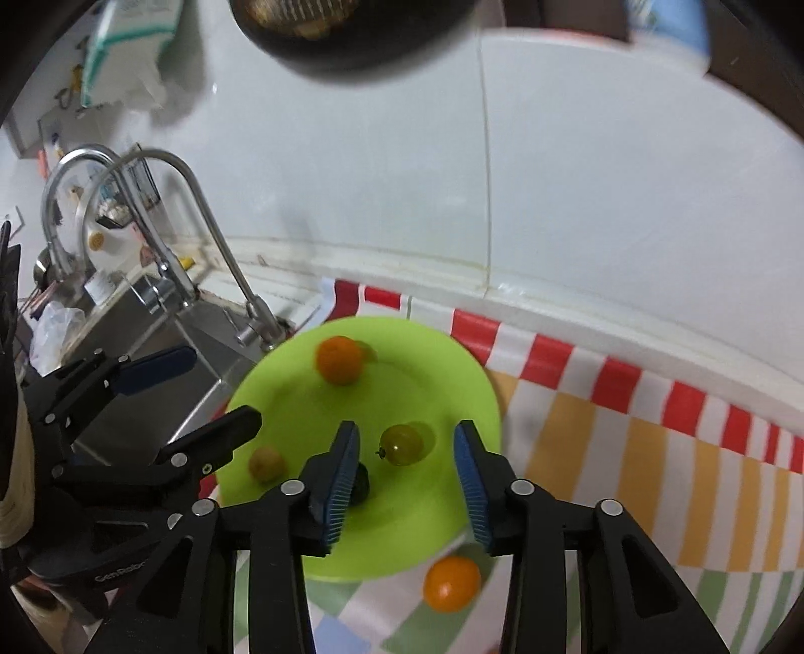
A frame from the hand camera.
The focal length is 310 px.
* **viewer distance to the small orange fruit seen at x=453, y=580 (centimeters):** 12.7
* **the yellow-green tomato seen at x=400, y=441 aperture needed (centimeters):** 2.8
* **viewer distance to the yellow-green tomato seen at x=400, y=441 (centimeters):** 18.8
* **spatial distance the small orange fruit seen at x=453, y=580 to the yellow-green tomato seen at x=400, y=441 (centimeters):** 9.2
